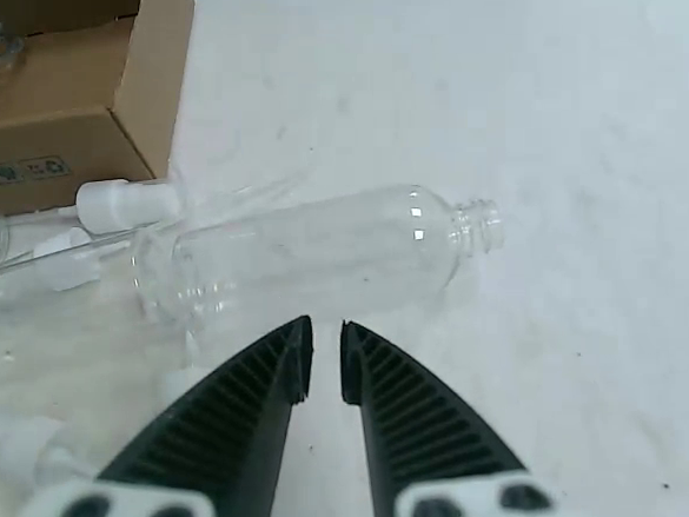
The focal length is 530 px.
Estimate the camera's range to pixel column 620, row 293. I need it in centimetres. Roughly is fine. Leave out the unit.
21
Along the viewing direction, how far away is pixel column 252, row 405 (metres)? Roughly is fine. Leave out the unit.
0.10
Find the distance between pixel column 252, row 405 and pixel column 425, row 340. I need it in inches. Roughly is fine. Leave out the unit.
5
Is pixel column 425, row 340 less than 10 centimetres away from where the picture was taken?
No.
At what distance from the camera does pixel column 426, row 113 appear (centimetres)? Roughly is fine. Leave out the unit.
28
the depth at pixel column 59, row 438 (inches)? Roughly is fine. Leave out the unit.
8
